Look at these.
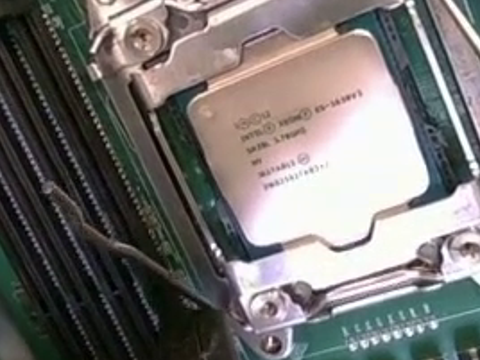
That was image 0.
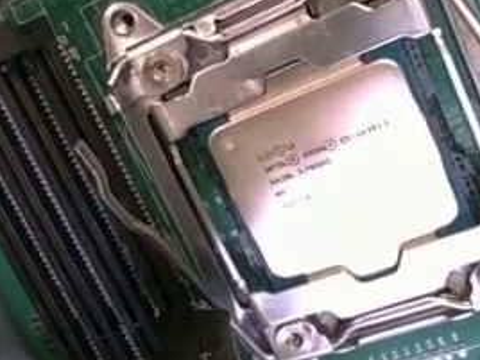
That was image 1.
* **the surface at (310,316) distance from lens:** 16.7 centimeters
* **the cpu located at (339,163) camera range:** 15.2 centimeters
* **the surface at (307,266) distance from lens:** 16.1 centimeters
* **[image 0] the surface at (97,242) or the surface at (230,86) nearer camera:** The surface at (230,86)
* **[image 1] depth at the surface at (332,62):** 14.5 centimeters
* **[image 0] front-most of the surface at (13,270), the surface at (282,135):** The surface at (282,135)
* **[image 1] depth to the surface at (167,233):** 17.0 centimeters
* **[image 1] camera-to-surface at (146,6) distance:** 15.2 centimeters
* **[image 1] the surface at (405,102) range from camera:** 14.7 centimeters
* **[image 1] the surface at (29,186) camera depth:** 16.6 centimeters
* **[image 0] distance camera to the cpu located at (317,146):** 15.5 centimeters
